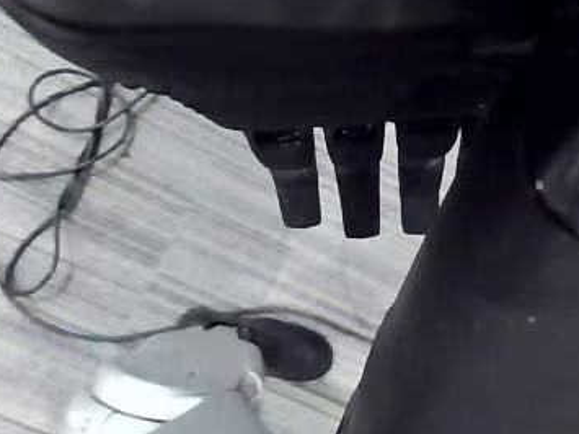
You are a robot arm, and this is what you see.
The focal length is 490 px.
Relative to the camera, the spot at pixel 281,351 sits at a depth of 64.1 cm.
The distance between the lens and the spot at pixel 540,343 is 5.5 cm.
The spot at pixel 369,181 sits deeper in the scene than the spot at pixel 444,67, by 8.9 cm.
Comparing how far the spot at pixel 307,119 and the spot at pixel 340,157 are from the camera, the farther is the spot at pixel 340,157.
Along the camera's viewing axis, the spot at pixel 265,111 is 8.4 cm out.
